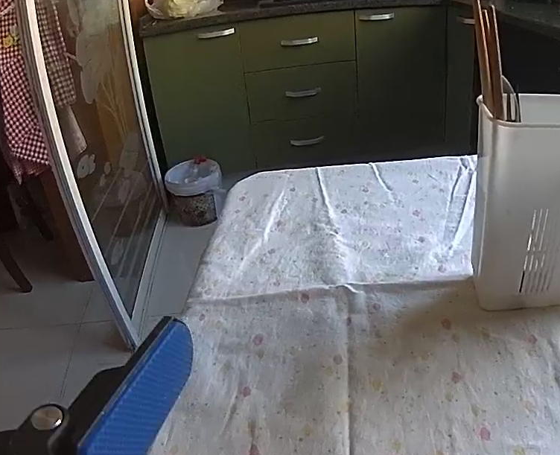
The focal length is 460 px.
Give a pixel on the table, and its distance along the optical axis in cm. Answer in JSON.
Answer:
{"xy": [310, 453], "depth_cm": 26.0}

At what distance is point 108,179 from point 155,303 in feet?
1.469

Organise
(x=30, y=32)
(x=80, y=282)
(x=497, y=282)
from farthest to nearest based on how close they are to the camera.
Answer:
(x=80, y=282) → (x=30, y=32) → (x=497, y=282)

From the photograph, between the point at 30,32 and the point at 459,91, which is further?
the point at 459,91

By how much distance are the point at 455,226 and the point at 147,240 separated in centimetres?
145.6

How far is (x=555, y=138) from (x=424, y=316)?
0.557 feet

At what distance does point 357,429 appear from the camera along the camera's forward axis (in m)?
0.269

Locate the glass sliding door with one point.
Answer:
(86,43)

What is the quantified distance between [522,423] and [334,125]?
1.850m

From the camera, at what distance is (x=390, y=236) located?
0.439 metres

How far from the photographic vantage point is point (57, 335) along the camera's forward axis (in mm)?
1449

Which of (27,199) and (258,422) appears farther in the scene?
(27,199)

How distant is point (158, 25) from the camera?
1699 millimetres

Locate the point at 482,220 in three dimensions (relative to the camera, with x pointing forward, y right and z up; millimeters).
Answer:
(302, 143, 4)

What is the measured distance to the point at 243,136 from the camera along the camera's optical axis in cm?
199.6

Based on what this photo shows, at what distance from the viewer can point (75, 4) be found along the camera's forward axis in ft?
3.741

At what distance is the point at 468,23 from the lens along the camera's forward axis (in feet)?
5.001

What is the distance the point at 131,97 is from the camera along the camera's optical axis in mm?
1699

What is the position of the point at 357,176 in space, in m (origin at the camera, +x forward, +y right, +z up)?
(0.553, 0.094, 0.062)
